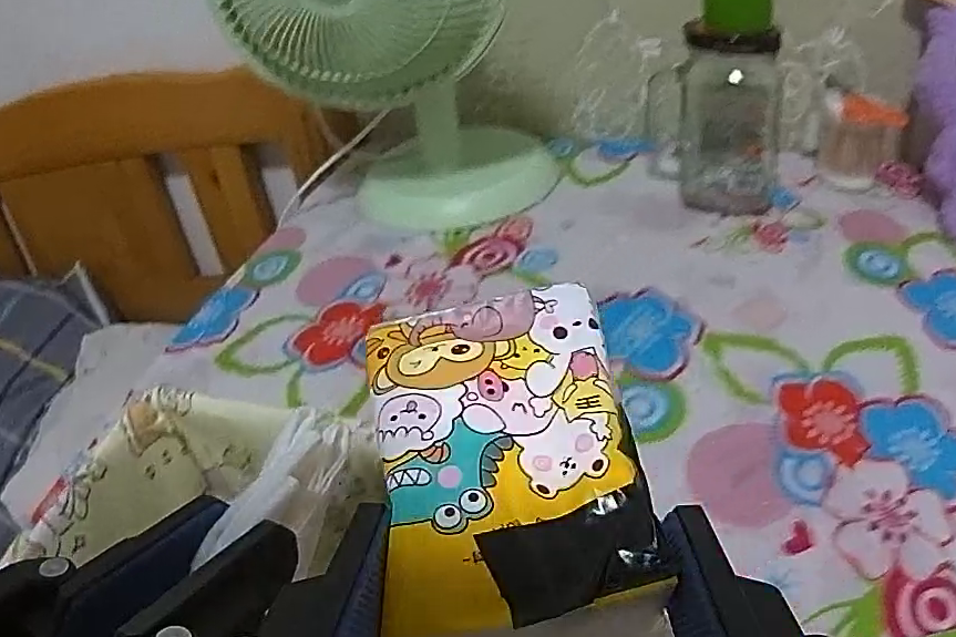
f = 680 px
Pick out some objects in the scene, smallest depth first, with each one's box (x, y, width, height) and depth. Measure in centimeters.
- clear plastic bag: [192, 409, 159, 168]; 16.2 cm
- small glass jar: [819, 88, 88, 103]; 48.2 cm

